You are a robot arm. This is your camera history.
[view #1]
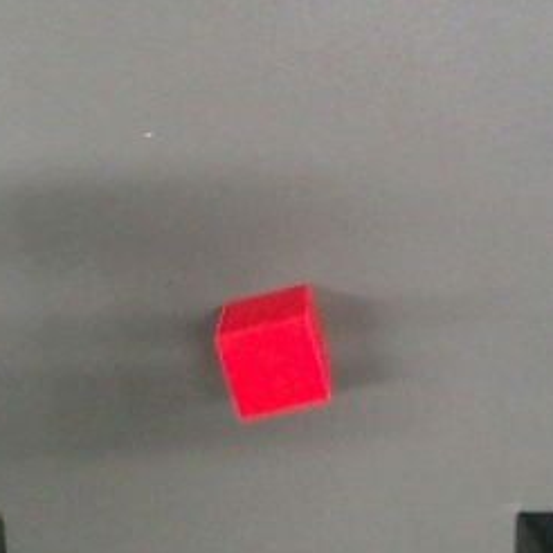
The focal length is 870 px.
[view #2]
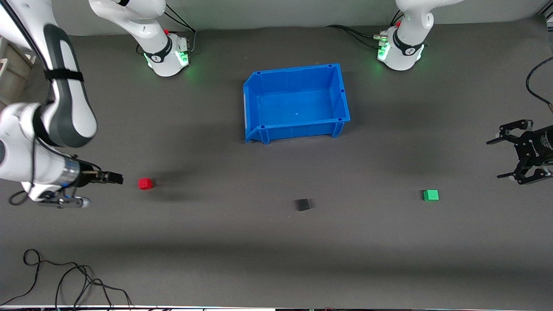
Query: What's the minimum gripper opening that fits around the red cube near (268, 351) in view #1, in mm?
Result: 37 mm
